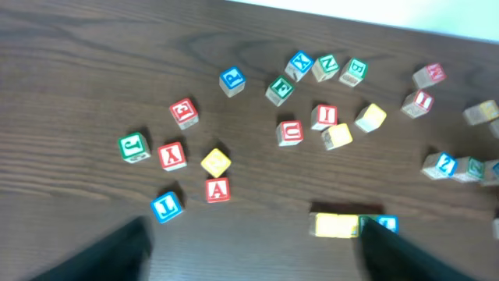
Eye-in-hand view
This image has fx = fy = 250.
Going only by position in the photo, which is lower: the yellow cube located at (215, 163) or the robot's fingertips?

the robot's fingertips

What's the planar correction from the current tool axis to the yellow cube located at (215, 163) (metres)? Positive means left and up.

[0.048, -0.107]

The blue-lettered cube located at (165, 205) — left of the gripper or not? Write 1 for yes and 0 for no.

1

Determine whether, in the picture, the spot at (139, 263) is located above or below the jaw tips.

below

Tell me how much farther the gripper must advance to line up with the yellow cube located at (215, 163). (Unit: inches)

8.9

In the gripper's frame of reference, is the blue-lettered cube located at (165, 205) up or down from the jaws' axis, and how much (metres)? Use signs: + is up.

-0.145

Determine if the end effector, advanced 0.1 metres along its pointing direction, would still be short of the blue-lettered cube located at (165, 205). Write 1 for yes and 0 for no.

1

